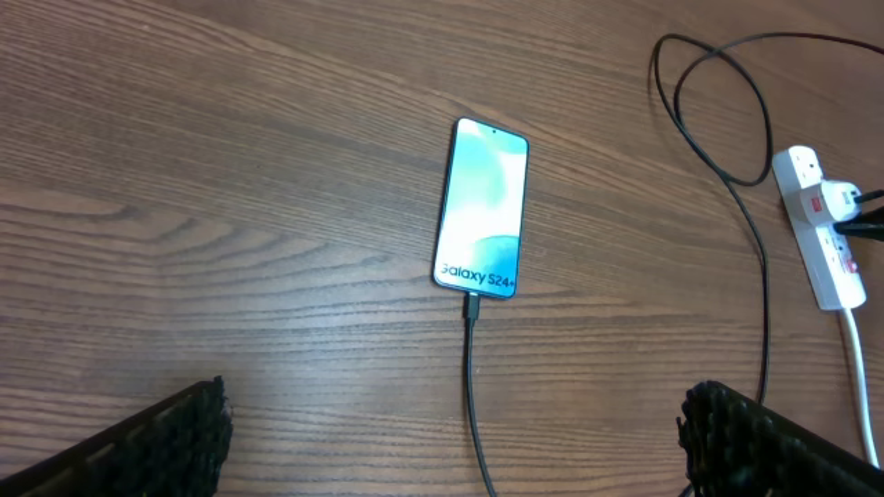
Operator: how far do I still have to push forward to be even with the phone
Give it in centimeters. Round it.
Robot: Still 30 cm.
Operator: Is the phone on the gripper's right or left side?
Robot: Easy: right.
